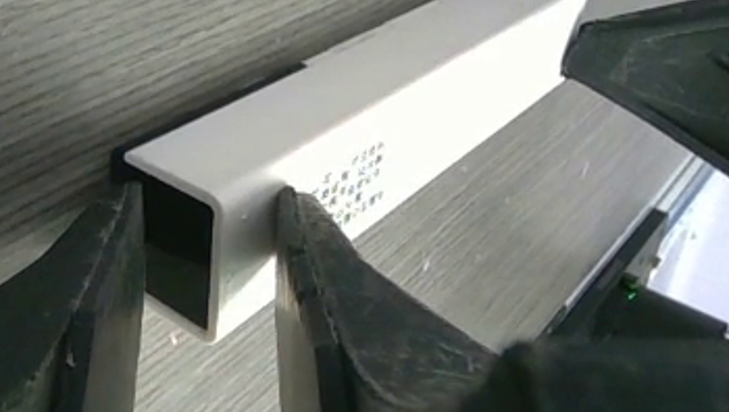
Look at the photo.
**Question:** Tell which is farther away: the spot at [575, 311] or the spot at [223, 367].
**Answer:** The spot at [575, 311], it's more distant.

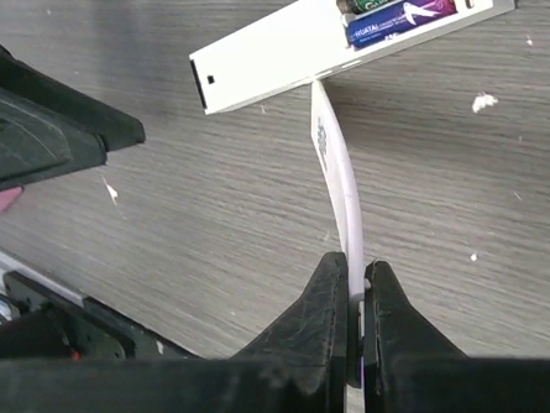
**Question:** Tell which is farther away: the spot at [289, 155] or the spot at [83, 307].
**Answer:** The spot at [83, 307], it's more distant.

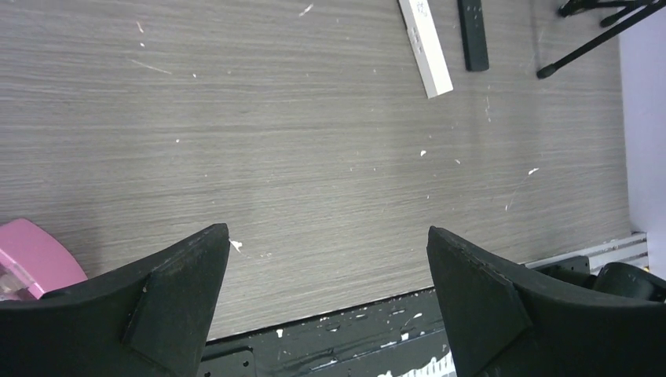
**Question:** Tell which is farther away: the spot at [5, 203] or the spot at [332, 155].
**Answer:** The spot at [332, 155], it's more distant.

